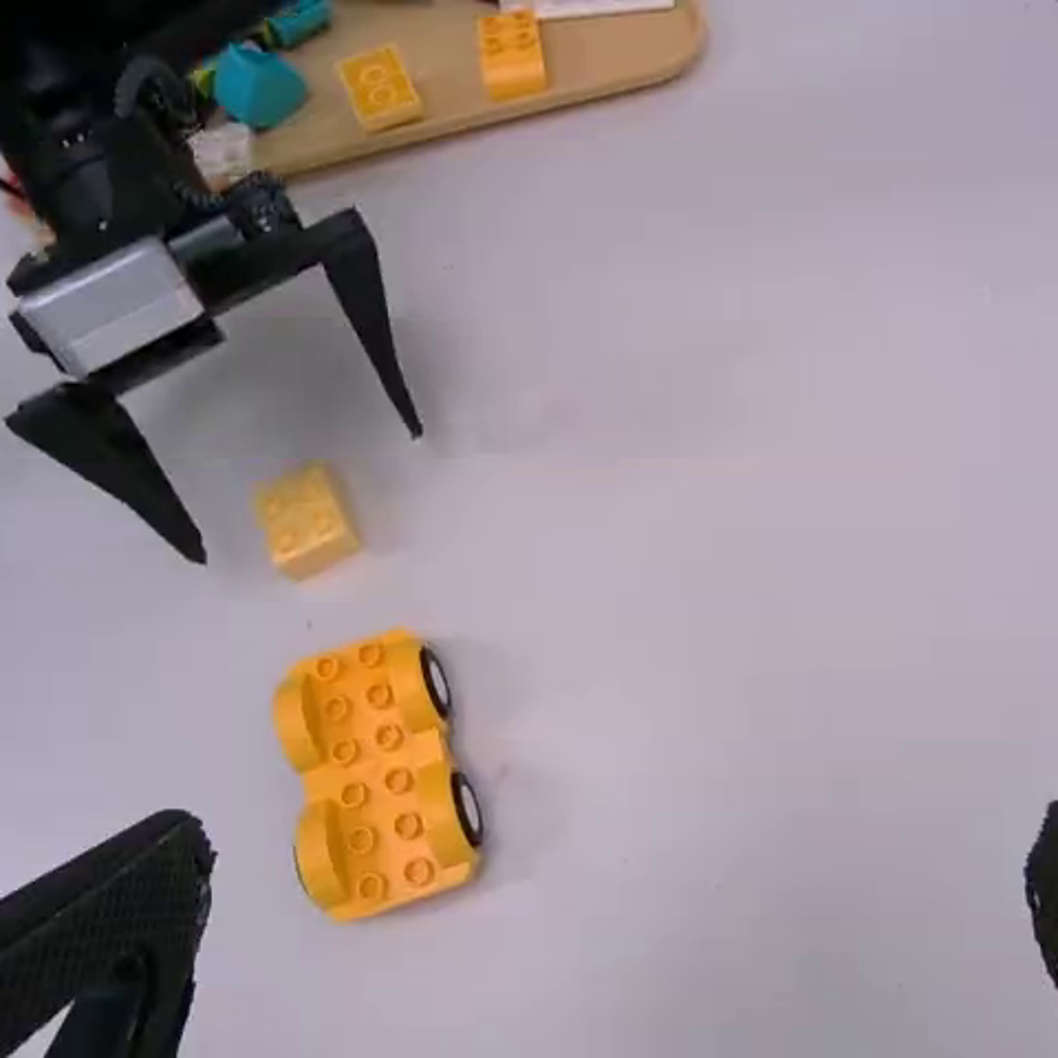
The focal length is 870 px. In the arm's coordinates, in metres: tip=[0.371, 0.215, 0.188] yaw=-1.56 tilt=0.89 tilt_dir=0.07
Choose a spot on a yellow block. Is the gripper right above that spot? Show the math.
Yellow block: at (384, 100)
Spot straight below the gripper: (675, 911)
Error right in the image ~ -0.135 m
Error up in the image ~ 0.378 m
Image right, in the arm's axes = (cos(yaw), sin(yaw)) = (cos(-1.56), sin(-1.56)) = (0.011, -1.000)
Image up, in the arm's axes = (-sin(yaw), cos(yaw)) = (1.000, 0.011)
Move = error right * image right + error up * image up = -0.135 * (0.011, -1.000) + 0.378 * (1.000, 0.011) = (0.377, 0.139) m
Goal = tip + move = (0.371, 0.215) + (0.377, 0.139) = (0.748, 0.354) m
Length of the move = sqrt(0.377**2 + 0.139**2) = 0.402 m
Lined up (within 0.02 m)? 0.402 >= 0.02, so no
